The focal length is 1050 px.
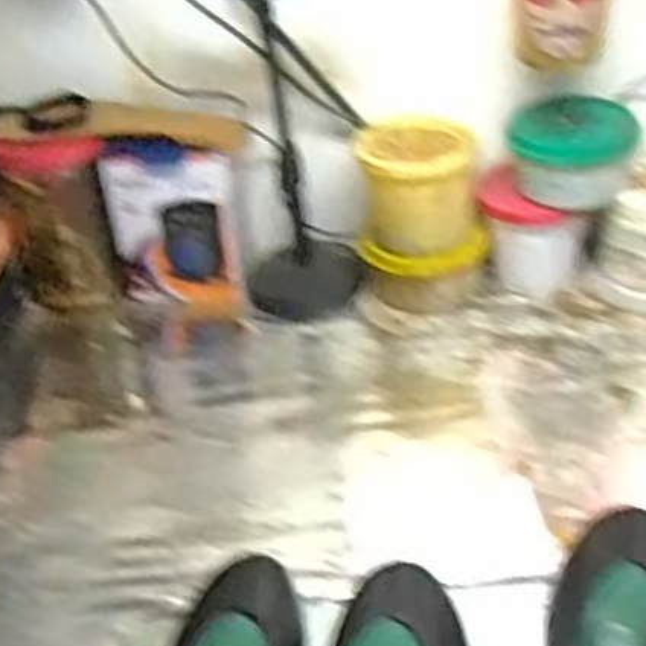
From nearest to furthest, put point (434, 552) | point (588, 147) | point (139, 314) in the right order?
1. point (434, 552)
2. point (588, 147)
3. point (139, 314)

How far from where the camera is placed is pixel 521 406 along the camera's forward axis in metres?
0.83

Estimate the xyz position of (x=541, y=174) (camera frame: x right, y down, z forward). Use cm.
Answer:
(18.4, -12.5, 86.6)

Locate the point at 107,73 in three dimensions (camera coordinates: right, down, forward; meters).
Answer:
(-0.205, -0.238, 1.005)

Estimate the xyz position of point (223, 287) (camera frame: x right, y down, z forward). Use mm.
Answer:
(-92, -34, 988)

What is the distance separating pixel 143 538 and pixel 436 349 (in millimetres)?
294

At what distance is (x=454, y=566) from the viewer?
707mm

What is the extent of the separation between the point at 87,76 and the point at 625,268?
1.745 feet

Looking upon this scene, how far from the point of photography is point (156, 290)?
3.235 ft

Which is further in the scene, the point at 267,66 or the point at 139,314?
the point at 139,314

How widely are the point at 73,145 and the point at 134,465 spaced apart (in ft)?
0.96

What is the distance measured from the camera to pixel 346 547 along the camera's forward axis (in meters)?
0.73

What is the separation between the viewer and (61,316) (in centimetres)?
99.6

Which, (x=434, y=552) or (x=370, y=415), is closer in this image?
(x=434, y=552)

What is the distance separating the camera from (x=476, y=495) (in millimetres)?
768

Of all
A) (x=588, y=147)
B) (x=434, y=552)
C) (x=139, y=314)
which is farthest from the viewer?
(x=139, y=314)

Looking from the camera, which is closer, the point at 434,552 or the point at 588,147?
the point at 434,552

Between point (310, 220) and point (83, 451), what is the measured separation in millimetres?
283

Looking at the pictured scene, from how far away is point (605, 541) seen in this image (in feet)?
2.13

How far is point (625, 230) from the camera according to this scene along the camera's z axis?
2.927 ft

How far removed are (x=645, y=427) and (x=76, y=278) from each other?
55.4 centimetres

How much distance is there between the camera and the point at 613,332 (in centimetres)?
88.8

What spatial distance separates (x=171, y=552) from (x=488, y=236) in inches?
15.69
